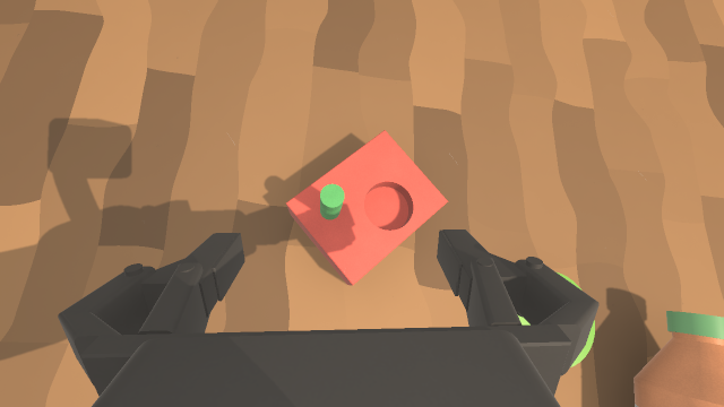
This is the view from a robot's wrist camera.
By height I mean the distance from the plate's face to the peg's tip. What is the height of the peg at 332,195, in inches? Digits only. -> 1.3
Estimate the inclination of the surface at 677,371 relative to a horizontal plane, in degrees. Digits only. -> 81
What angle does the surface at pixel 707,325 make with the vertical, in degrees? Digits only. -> 52
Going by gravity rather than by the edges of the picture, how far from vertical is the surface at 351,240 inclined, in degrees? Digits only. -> 90
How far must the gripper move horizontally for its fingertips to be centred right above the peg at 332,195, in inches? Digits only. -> 1.1
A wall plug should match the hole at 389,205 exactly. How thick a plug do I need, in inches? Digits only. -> 1.2
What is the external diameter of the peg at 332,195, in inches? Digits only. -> 0.5
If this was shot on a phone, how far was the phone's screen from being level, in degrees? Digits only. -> 16
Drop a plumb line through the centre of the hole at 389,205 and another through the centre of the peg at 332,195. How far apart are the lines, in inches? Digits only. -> 1.4
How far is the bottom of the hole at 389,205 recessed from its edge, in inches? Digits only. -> 0.4
